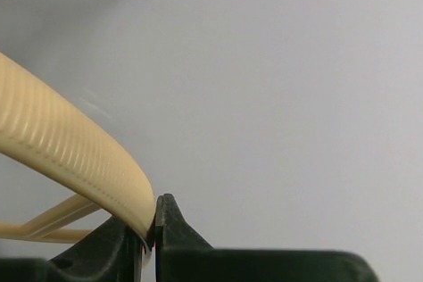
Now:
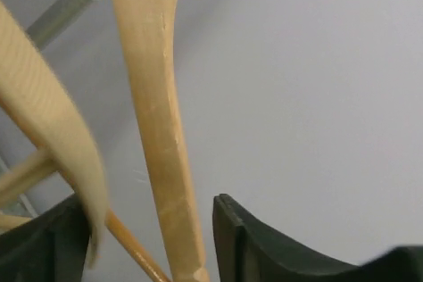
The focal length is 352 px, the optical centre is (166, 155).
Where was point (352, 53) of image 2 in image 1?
[375, 5]
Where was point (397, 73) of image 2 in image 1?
[420, 41]
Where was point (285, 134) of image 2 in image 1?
[271, 85]
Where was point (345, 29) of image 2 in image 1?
out of view
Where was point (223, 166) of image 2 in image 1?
[188, 108]
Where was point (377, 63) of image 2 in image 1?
[400, 24]
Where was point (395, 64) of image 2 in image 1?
[421, 30]
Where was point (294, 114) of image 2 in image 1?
[289, 63]
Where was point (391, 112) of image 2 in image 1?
[399, 87]
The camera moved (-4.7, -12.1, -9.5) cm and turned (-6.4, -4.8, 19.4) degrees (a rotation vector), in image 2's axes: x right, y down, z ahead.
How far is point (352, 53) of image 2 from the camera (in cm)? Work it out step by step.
Same point in image 1: (375, 5)
Lens distortion: small
Corrected for the turn = (375, 5) rotated by (6.4, 4.8, -19.4) degrees = (355, -128)
Disparity in y = -128 - 53 = -181 px
Pixels from centre = -128 - 155 = -283 px
Depth = (focal length × move down - pixels from centre × move ahead) / disparity = (352 × (-12.1) - (-283) × (-9.5)) / (-181) = (-4259.2 - 2688.5) / (-181) = -6947.7 / (-181) = 38.4 cm
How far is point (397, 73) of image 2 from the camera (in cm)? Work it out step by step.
Same point in image 1: (420, 41)
Lens distortion: small
Corrected for the turn = (420, 41) rotated by (6.4, 4.8, -19.4) degrees = (417, -108)
Disparity in y = -108 - 73 = -181 px
Pixels from centre = -108 - 155 = -263 px
Depth = (focal length × move down - pixels from centre × move ahead) / disparity = (352 × (-12.1) - (-263) × (-9.5)) / (-181) = (-4259.2 - 2498.5) / (-181) = -6757.7 / (-181) = 37.3 cm
